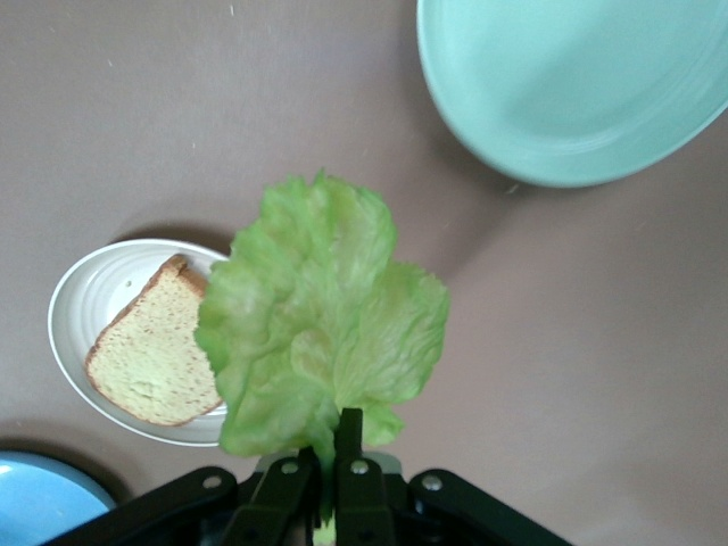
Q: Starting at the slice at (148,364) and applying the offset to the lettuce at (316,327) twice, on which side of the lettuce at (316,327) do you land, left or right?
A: right
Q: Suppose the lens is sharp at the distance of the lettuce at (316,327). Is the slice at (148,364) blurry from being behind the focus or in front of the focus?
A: behind the focus
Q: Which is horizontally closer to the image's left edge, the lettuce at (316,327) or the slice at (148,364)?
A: the slice
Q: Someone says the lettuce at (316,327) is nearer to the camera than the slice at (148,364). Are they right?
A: yes
